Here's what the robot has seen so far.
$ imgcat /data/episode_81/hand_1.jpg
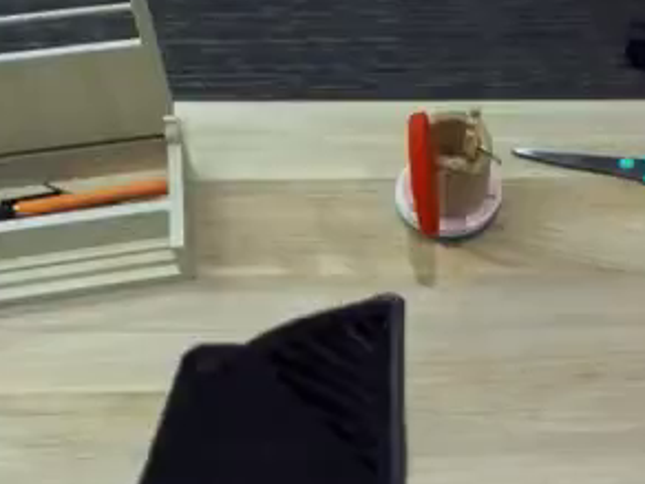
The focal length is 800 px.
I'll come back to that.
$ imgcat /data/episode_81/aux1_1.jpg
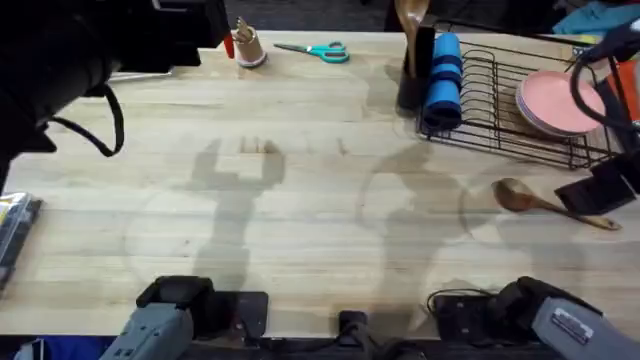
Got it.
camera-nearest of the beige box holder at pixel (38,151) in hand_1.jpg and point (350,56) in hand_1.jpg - The beige box holder at pixel (38,151) in hand_1.jpg
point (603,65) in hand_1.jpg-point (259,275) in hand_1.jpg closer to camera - Point (259,275) in hand_1.jpg
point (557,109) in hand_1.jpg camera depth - 67.3 centimeters
